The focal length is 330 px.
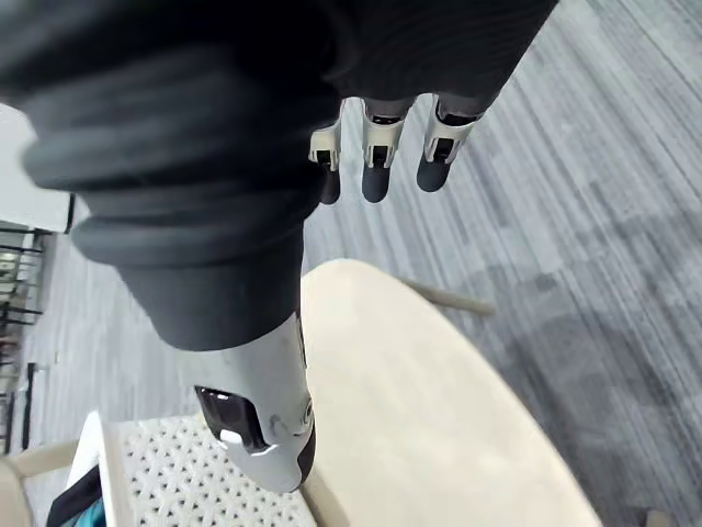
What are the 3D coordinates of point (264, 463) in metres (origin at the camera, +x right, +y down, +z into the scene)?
(-0.020, 0.048, 0.085)

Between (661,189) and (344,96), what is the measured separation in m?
0.61

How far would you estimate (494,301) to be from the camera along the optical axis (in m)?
0.58

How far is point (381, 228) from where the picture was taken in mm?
773

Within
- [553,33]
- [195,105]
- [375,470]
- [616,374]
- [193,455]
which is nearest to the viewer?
[195,105]

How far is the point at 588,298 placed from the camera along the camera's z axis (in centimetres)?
50.1

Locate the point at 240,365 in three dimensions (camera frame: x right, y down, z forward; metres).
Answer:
(-0.022, 0.019, 0.071)

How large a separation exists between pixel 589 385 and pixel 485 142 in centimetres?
46.2

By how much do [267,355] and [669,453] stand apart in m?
0.59

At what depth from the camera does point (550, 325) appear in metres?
0.52

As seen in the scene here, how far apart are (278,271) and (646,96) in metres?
0.70

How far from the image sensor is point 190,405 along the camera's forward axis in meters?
1.09

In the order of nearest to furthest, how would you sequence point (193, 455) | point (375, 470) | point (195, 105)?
1. point (195, 105)
2. point (375, 470)
3. point (193, 455)

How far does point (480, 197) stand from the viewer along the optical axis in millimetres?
636

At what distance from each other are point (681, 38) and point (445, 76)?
2.330ft

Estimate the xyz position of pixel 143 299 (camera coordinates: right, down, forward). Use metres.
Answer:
(-0.039, 0.005, 0.065)

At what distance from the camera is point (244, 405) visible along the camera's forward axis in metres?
0.07

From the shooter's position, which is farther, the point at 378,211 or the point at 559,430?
the point at 378,211

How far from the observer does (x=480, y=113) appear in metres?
0.11

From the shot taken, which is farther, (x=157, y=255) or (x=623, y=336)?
(x=623, y=336)

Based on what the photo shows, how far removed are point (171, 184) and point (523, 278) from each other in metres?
0.61

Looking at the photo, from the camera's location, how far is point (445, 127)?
13.3 cm

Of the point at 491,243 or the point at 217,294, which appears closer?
the point at 217,294
